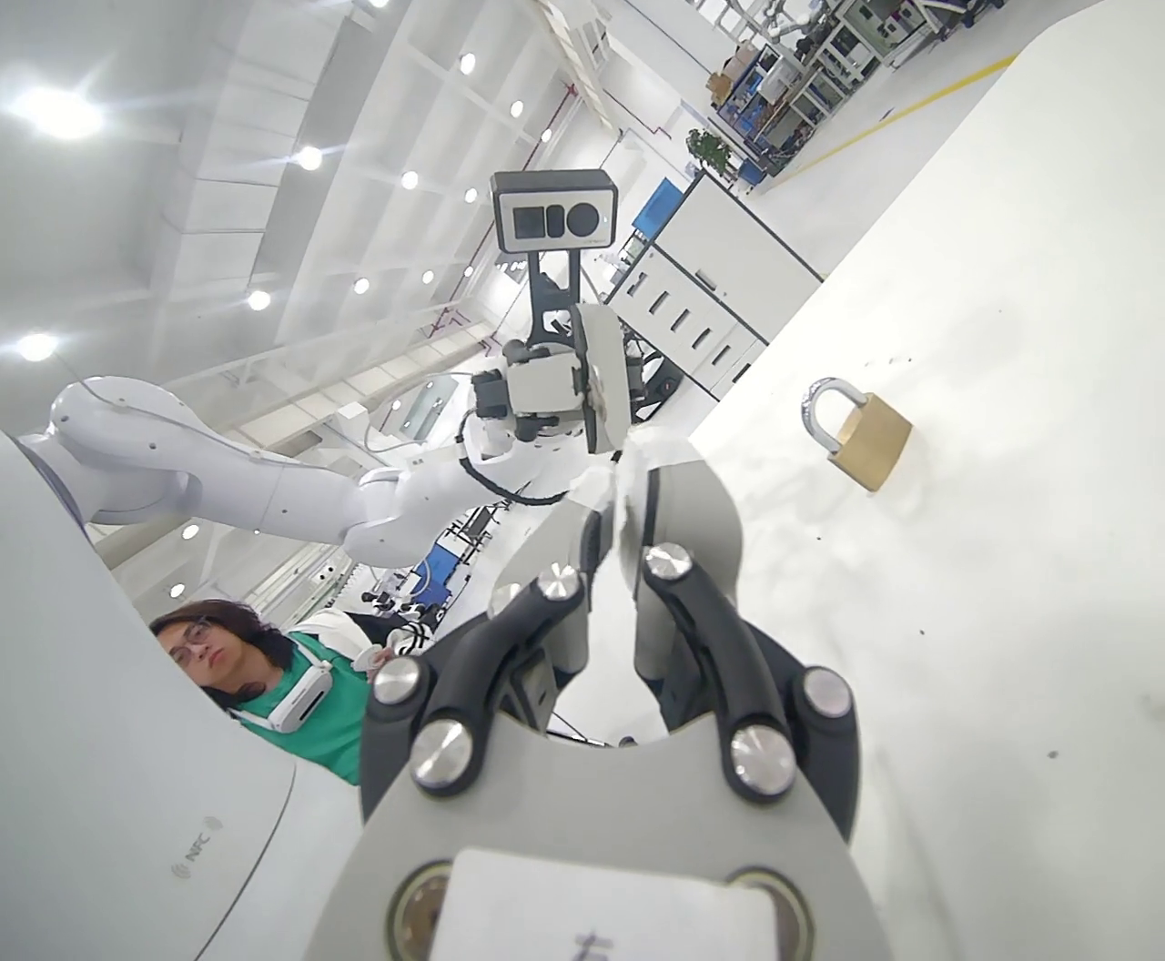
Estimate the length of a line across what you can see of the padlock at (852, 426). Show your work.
Real size ≈ 4.4 cm
Edges: (828, 459), (876, 395)
Size in pixels = √((876 - 828)² + (459 - 395)²) = 80 px
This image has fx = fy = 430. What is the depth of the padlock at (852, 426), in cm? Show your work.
Distance = focal length · real size / size in pixels = 430 · 4.4 / 80 = 23.7 cm
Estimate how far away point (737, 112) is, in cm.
501.0
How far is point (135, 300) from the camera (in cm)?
286.0
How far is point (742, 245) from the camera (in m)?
2.21
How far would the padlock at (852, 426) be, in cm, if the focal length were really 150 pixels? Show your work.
Distance = focal length · real size / size in pixels = 150 · 4.4 / 80 = 8.2 cm
